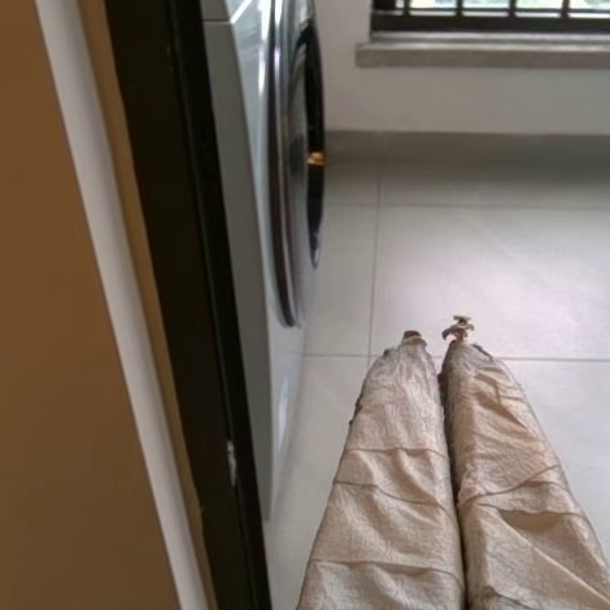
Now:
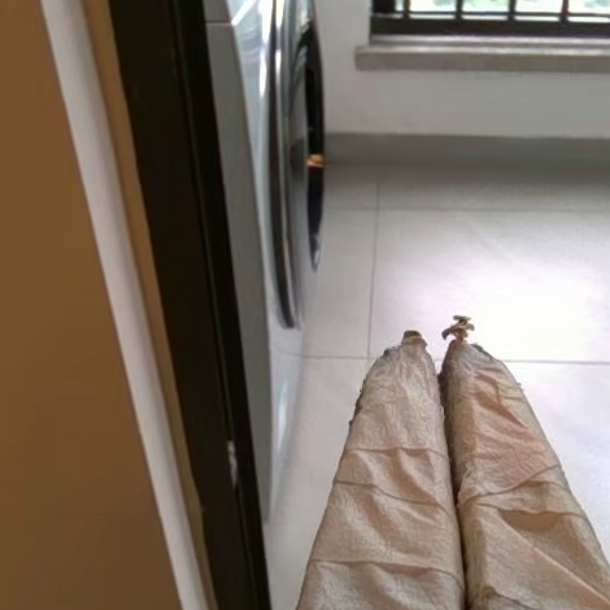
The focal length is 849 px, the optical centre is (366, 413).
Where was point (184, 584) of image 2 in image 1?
[184, 584]
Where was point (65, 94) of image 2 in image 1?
[60, 93]
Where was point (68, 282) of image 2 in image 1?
[65, 282]
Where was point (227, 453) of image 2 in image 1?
[226, 452]
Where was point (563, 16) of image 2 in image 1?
[565, 12]
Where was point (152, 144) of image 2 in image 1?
[149, 143]
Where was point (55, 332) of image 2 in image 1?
[52, 333]
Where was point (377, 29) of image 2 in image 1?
[377, 26]
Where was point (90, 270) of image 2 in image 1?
[87, 270]
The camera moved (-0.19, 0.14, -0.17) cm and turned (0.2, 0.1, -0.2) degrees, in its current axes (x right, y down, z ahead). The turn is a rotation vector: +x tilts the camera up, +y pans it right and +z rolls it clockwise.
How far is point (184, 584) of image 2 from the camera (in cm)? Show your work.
Same point in image 1: (184, 584)
Lens distortion: small
With the camera's turn undone = (184, 584) rotated by (-0.2, -0.1, 0.2) degrees = (182, 587)
Disparity in y = 587 − 584 = 3 px, too small to triangulate
Depth by eye ≈ 62.5 cm
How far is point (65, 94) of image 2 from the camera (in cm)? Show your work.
Same point in image 1: (60, 93)
Lens distortion: small
With the camera's turn undone = (60, 93) rotated by (-0.2, -0.1, 0.2) degrees = (60, 95)
Disparity in x = 60 − 65 = -5 px, too small to triangulate
Depth by eye ≈ 38.0 cm
